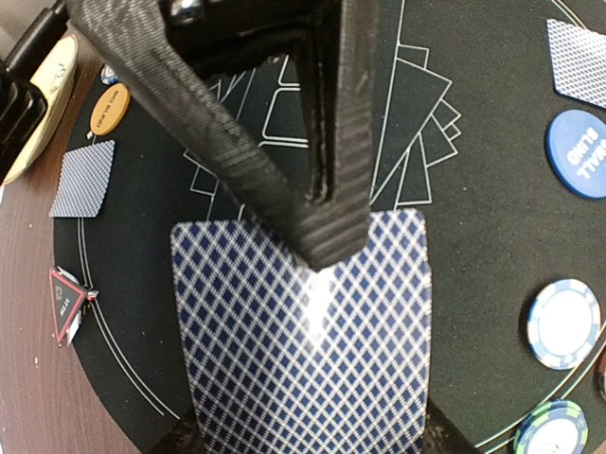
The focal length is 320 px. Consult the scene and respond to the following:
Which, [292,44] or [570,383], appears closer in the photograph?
[292,44]

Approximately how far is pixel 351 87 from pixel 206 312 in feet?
0.188

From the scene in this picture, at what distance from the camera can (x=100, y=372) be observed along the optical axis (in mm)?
183

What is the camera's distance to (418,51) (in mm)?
152

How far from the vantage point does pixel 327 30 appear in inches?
2.38

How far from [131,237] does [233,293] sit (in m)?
0.158

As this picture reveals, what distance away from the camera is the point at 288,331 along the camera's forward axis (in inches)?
2.70

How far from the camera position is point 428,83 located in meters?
0.148

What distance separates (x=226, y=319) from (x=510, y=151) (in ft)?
0.479

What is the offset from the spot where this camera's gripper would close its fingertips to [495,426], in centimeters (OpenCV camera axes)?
(8.5, 3.6, 2.2)

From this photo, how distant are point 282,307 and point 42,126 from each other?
336mm

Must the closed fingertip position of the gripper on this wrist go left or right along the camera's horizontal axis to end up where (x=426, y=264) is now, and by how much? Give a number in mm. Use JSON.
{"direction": "right", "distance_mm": 26}

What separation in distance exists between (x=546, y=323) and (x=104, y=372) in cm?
26.9

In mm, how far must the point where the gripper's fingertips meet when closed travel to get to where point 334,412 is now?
28

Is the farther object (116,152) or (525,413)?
(116,152)

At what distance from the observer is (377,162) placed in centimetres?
15.0

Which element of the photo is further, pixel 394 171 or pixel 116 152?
pixel 116 152

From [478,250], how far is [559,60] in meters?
0.129

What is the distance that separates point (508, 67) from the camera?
0.136m

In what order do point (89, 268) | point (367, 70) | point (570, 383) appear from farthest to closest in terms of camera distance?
point (89, 268)
point (570, 383)
point (367, 70)

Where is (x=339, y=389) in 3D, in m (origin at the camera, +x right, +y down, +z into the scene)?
(0.006, 0.035, 0.068)

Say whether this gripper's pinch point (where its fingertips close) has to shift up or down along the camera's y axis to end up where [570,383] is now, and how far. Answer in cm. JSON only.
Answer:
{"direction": "down", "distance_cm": 1.7}

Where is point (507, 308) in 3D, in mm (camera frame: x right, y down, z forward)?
(88, 32, 123)

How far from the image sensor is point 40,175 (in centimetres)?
25.2

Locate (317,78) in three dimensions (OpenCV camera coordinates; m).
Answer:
(0.001, -0.038, 0.070)

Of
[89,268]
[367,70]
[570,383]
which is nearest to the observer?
[367,70]

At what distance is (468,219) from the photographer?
0.134 m
